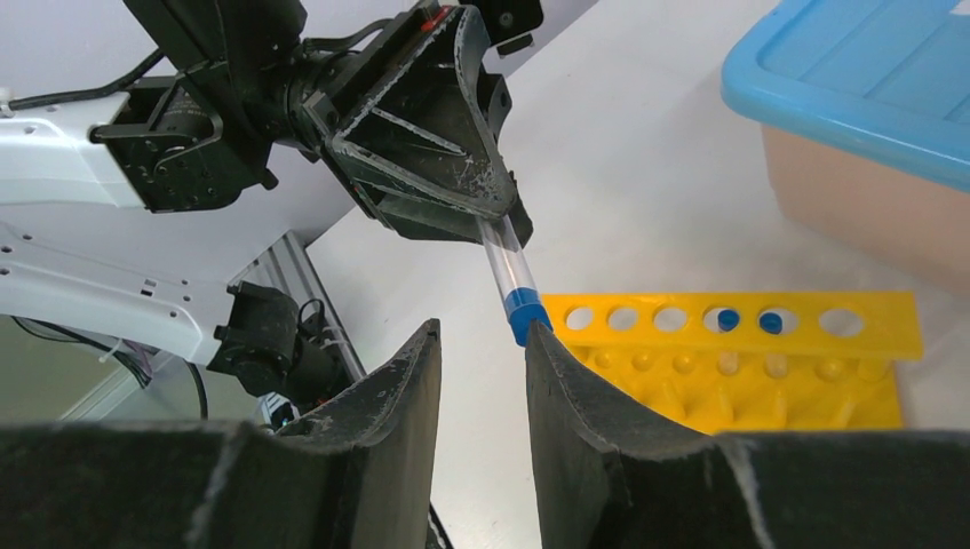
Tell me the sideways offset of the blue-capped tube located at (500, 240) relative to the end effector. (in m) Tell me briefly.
Something like 0.006 metres to the right.
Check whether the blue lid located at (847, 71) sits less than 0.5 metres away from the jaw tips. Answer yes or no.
yes
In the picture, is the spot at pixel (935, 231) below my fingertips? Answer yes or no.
No.
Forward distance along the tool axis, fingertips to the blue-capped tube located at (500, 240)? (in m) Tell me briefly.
Roughly 0.041 metres.
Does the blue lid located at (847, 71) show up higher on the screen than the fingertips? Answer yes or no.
Yes.
